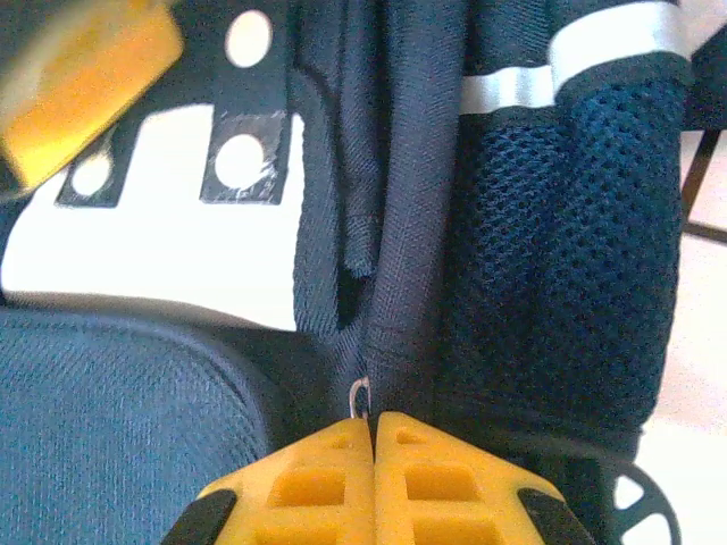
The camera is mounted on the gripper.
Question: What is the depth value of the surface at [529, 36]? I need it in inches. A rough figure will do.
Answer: ~4 inches.

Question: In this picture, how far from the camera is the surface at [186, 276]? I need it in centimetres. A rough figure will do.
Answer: ~12 centimetres.

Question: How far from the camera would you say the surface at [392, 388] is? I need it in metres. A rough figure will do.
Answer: ~0.10 metres.

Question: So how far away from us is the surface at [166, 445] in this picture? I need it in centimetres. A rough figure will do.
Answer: ~11 centimetres.

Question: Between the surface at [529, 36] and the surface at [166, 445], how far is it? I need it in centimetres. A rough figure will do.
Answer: ~13 centimetres.

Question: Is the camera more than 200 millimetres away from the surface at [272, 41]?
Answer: Nope.

